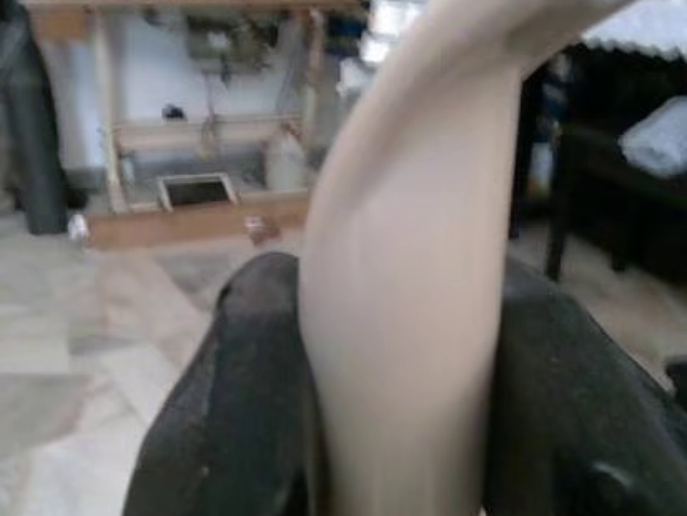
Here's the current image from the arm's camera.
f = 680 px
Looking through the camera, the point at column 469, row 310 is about 6.6cm away.
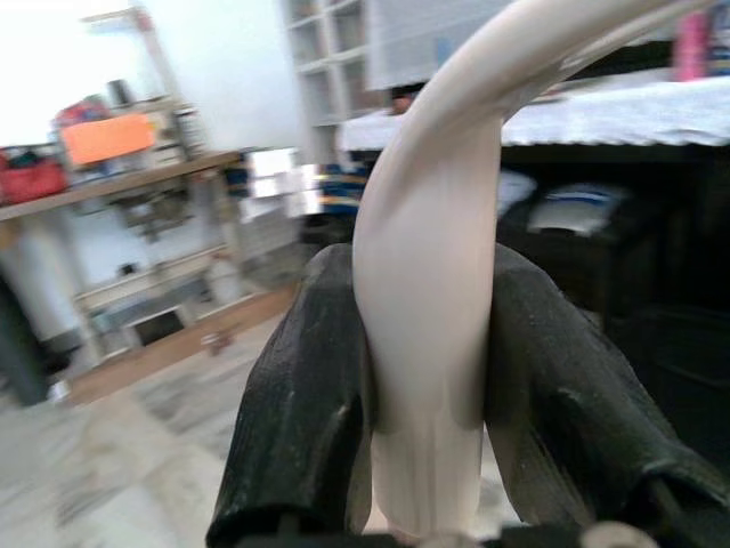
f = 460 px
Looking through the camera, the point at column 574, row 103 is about 107.7cm away.
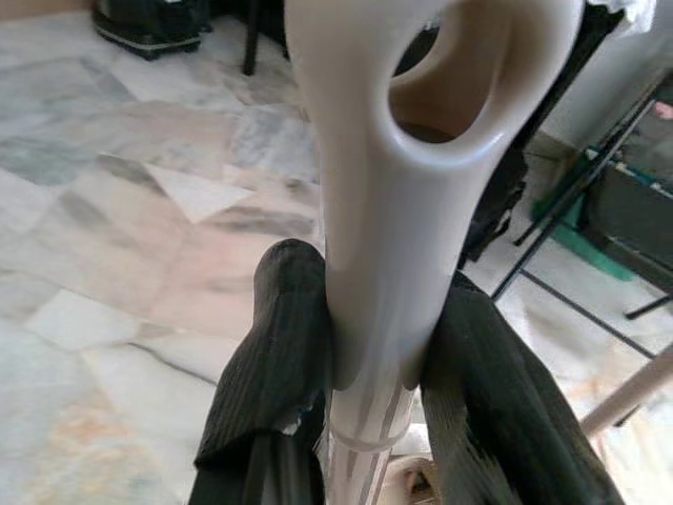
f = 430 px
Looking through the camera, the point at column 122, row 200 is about 102.5cm away.
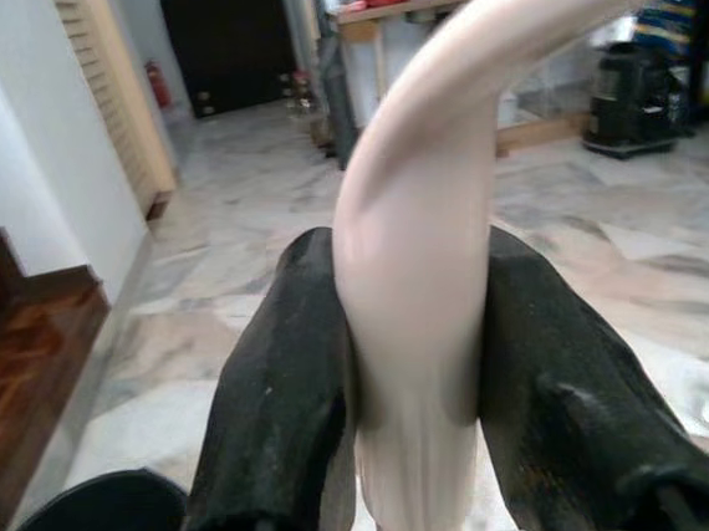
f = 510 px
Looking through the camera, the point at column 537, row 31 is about 7.3cm away.
